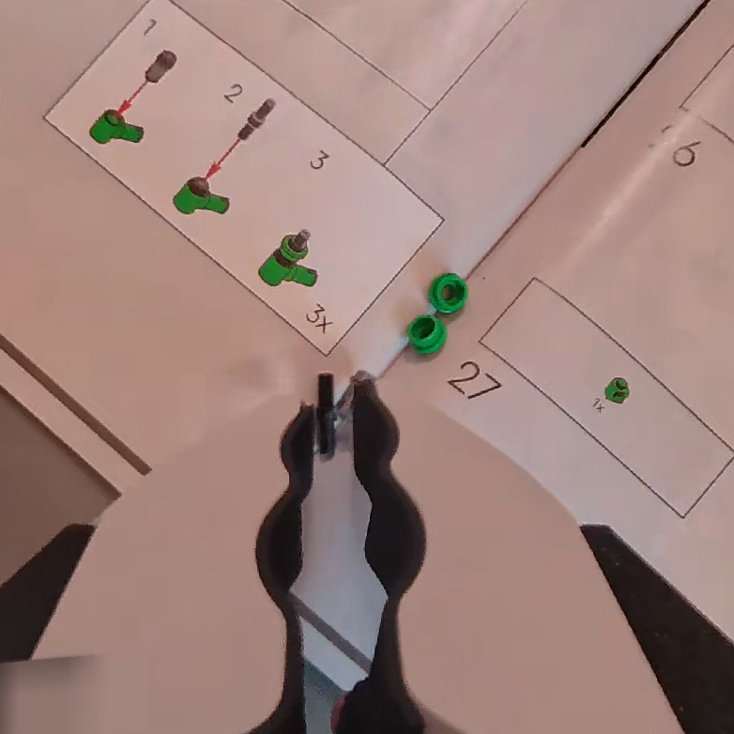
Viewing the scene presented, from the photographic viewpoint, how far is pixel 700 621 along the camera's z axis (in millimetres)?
79

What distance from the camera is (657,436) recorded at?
0.15 m

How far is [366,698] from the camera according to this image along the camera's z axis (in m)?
0.14

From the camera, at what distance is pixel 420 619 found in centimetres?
7.8

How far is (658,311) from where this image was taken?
0.16m

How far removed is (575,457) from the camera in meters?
0.15

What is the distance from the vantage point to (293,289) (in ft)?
0.52

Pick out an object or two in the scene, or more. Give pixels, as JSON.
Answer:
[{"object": "thin black pin", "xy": [327, 411]}]

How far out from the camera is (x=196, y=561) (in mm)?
86
